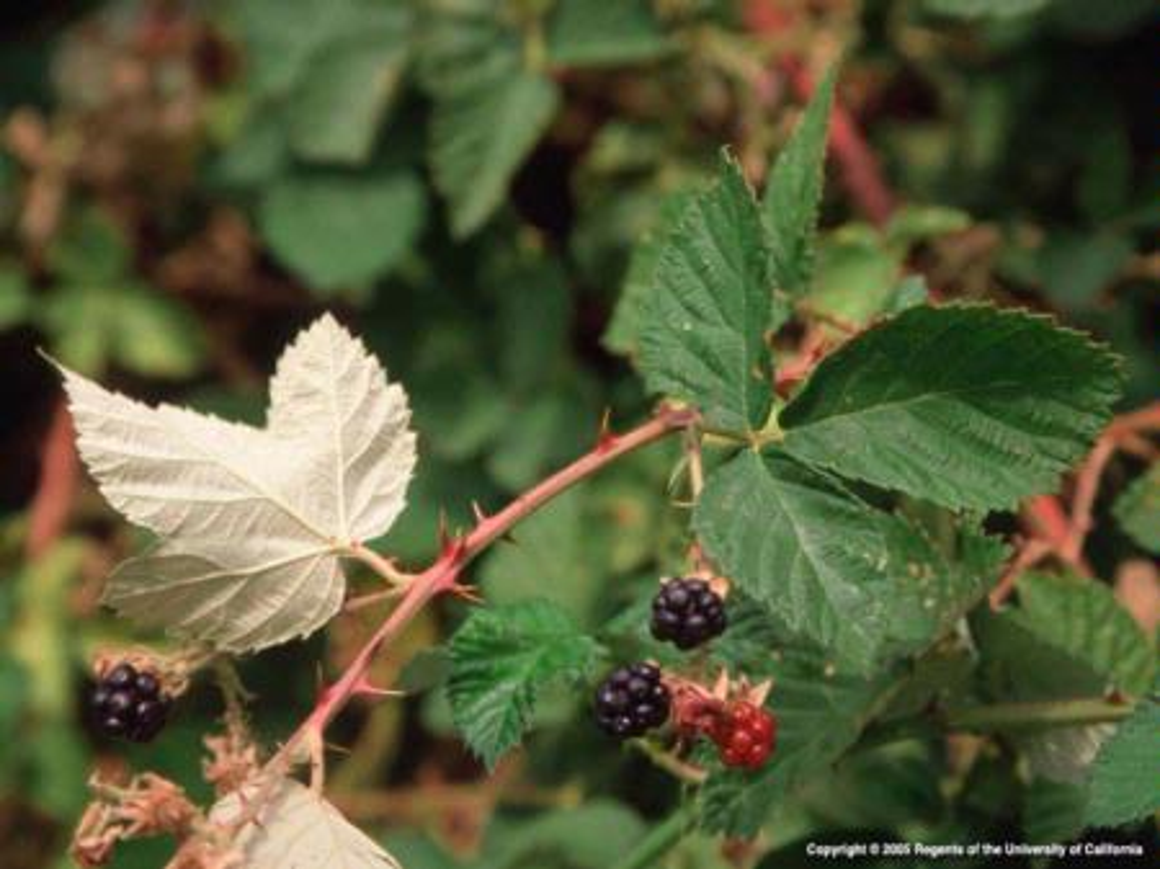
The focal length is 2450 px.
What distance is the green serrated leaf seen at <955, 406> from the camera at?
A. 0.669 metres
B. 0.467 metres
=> B
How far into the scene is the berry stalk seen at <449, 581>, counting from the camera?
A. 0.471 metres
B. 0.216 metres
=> A
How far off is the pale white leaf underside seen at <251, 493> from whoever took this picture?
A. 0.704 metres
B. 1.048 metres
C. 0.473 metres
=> C
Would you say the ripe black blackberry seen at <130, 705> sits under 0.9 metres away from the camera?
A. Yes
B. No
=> A
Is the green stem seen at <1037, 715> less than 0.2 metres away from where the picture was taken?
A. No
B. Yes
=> A
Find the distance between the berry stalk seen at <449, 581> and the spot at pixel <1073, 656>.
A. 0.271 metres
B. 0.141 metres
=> B
